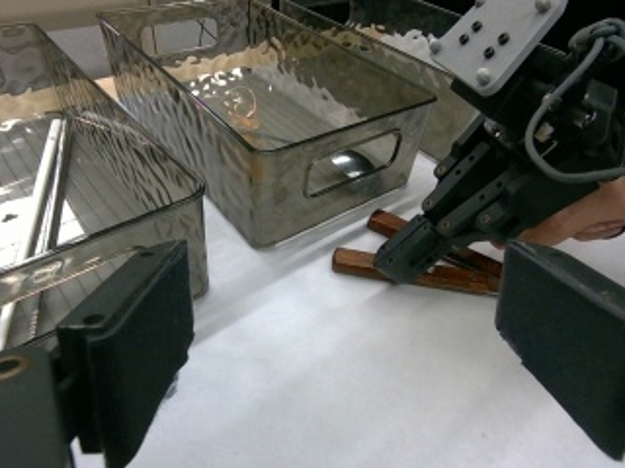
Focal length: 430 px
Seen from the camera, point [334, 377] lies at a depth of 8.6 inches.
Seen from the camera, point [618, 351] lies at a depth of 2.5 inches.
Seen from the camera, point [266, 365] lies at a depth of 8.7 inches.
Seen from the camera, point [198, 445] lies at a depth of 7.4 inches.
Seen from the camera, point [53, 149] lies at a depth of 12.8 inches.
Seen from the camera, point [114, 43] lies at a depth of 13.9 inches.
